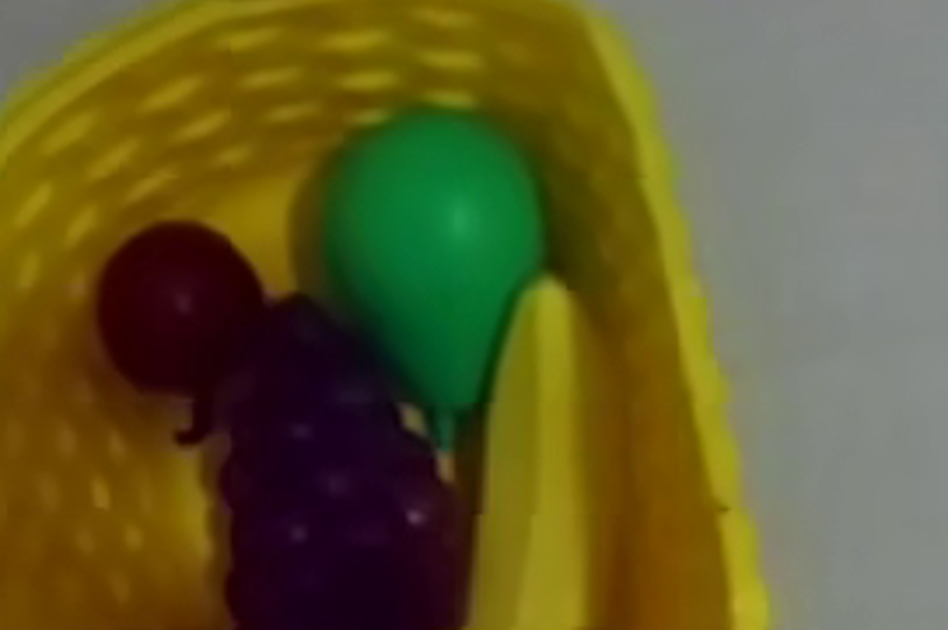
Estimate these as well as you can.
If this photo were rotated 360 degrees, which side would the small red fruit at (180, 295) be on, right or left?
left
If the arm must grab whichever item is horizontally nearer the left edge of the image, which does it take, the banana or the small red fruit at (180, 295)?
the small red fruit
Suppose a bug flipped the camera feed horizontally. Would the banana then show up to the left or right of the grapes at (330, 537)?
left
